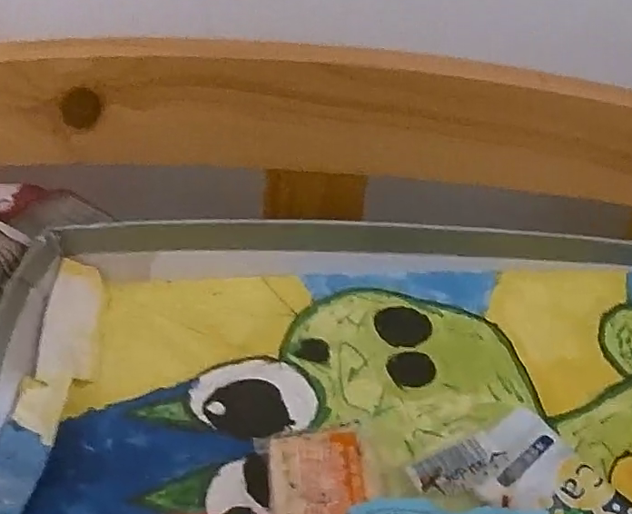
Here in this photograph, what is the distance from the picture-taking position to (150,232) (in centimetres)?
29.4

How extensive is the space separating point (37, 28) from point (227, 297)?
182mm

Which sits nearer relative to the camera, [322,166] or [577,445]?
[577,445]

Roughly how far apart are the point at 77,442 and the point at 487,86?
220 millimetres

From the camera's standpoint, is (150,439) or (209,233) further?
(209,233)

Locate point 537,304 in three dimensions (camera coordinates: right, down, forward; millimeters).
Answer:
(101, 21, 296)

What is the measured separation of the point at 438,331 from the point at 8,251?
19.0 cm

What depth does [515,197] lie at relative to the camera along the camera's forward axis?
0.303m

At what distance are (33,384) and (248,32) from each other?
0.196 meters

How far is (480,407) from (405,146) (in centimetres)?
11.7

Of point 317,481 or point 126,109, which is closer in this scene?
point 317,481

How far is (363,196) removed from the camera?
30.4 centimetres

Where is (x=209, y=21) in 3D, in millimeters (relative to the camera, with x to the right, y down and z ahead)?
(-58, -120, 328)

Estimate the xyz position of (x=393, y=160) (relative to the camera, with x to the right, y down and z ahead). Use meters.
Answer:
(0.033, -0.043, 0.295)

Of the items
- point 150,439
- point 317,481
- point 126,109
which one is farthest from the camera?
point 126,109

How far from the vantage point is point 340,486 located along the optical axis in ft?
0.647

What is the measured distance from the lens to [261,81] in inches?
10.93

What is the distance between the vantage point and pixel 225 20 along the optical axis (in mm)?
328

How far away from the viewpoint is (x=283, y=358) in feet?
0.903

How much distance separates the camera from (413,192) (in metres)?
0.303

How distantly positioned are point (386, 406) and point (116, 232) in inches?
5.53

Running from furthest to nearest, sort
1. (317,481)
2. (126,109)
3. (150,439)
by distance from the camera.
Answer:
(126,109) > (150,439) > (317,481)

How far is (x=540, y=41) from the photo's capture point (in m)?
0.332
